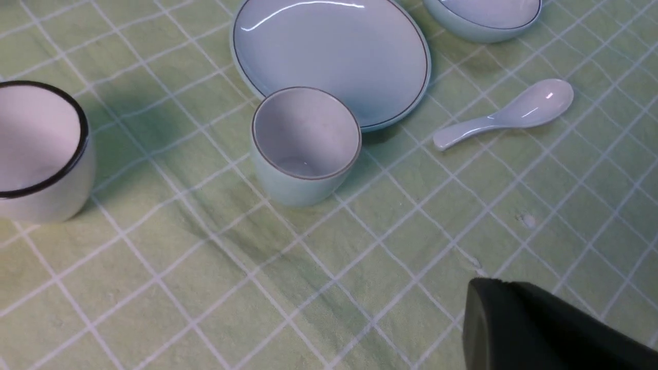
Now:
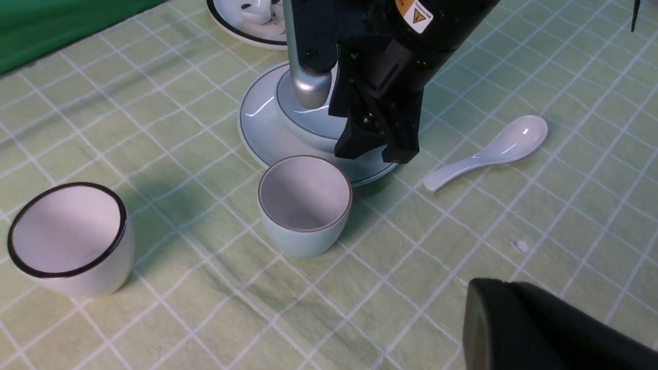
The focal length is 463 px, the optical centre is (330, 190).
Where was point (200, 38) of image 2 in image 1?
out of view
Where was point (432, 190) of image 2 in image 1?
[440, 148]
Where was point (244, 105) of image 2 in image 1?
[241, 16]
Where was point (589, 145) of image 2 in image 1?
[609, 120]
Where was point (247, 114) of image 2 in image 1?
[242, 27]
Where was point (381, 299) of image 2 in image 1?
[374, 262]
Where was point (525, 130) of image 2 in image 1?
[549, 95]
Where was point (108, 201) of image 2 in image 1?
[67, 110]
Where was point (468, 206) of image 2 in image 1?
[477, 170]
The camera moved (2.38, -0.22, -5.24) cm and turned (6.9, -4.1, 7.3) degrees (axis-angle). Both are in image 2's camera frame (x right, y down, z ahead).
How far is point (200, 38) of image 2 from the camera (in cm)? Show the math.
Same point in image 1: out of view, so can't triangulate
Depth by eye ~ 55.5 cm
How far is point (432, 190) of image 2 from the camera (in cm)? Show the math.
Same point in image 1: (440, 148)
Lens distortion: small
Corrected for the turn = (440, 148) rotated by (-6.9, 4.1, -7.3) degrees = (472, 188)
Shift in x = 472 - 432 = 40 px
Pixels from centre = 472 - 330 = 142 px
Depth = (focal length * move right - pixels from centre * move ahead) / shift = (463 * 2.38 - 142 * (-5.24)) / 40 = (1101.94 - (-744.08)) / 40 = 1846.02 / 40 = 46.2 cm
